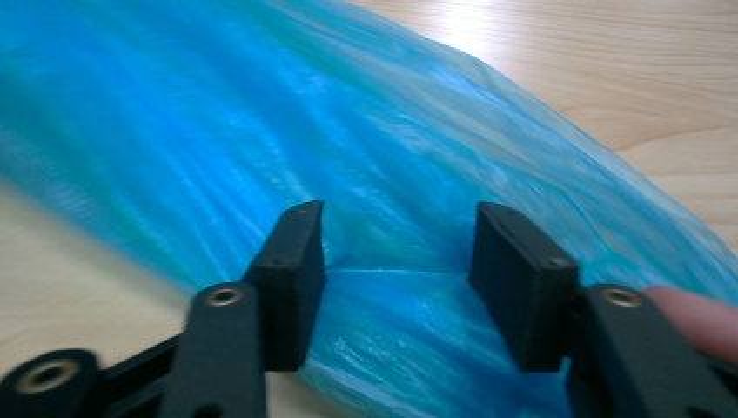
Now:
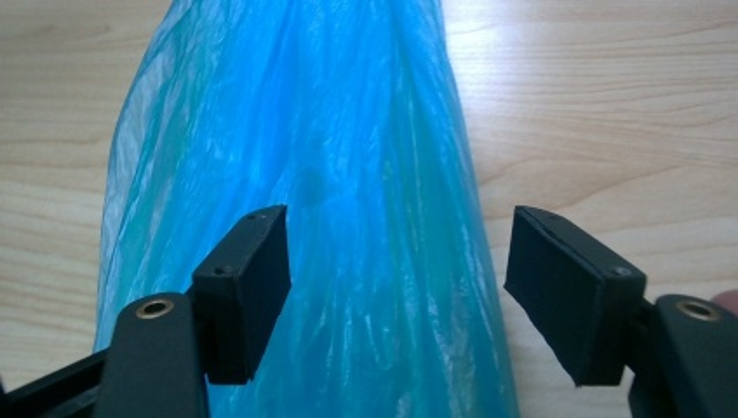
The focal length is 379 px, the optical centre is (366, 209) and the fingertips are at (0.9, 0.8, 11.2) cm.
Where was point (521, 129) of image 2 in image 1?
[573, 79]
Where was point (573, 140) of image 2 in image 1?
[625, 94]
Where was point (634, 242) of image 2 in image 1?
[683, 187]
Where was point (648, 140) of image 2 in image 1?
[696, 101]
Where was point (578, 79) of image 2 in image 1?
[623, 41]
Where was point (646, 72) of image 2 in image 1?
[690, 43]
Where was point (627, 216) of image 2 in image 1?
[676, 164]
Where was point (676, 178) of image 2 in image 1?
[721, 136]
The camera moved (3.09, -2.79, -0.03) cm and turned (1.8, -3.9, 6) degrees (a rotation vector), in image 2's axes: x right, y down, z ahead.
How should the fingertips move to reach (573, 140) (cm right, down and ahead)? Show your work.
Match in image 1: (625, 94)
Lens distortion: small
With the camera's turn undone = (625, 94) rotated by (-1.8, 3.9, -6) degrees = (648, 73)
Shift in x = 648 - 573 = 75 px
Pixels from centre = 648 - 366 = 282 px
Depth = (focal length * move right - pixels from centre * move ahead) / shift = (379 * 3.09 - 282 * (-0.03)) / 75 = (1171.11 - (-8.46)) / 75 = 1179.57 / 75 = 15.7 cm
Right of the camera = (x - centre x) * depth / focal length = (573 - 366) * 15.7 / 379 = 8.6 cm
Down from the camera = (y - centre y) * depth / focal length = (140 - 209) * 15.7 / 379 = -2.9 cm
From the fingertips = (right, down, depth) - fingertips = (8.6, -2.9, 15.7) - (0.9, 0.8, 11.2) = (7.7, -3.7, 4.5) cm
Between the fingers? no
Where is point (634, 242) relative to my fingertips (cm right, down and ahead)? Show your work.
Match in image 1: (683, 187)
Lens distortion: small
With the camera's turn undone = (683, 187) rotated by (-1.8, 3.9, -6) degrees = (725, 162)
Shift in x = 725 - 634 = 91 px
Pixels from centre = 725 - 366 = 359 px
Depth = (focal length * move right - pixels from centre * move ahead) / shift = (379 * 3.09 - 359 * (-0.03)) / 91 = (1171.11 - (-10.77)) / 91 = 1181.88 / 91 = 13.0 cm
Right of the camera = (x - centre x) * depth / focal length = (634 - 366) * 13.0 / 379 = 9.2 cm
Down from the camera = (y - centre y) * depth / focal length = (242 - 209) * 13.0 / 379 = 1.1 cm
From the fingertips = (right, down, depth) - fingertips = (9.2, 1.1, 13.0) - (0.9, 0.8, 11.2) = (8.3, 0.3, 1.8) cm
Between the fingers? no
